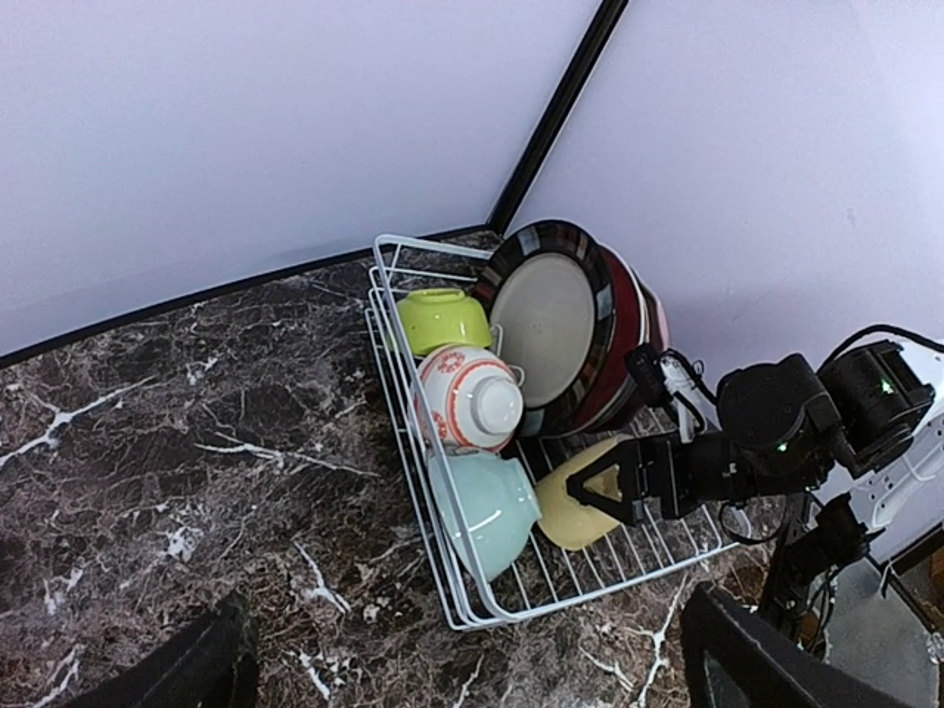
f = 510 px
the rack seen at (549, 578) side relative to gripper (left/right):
Right.
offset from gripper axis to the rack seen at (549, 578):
Right: 80 mm, then down: 282 mm.
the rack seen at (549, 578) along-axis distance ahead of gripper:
255 mm.
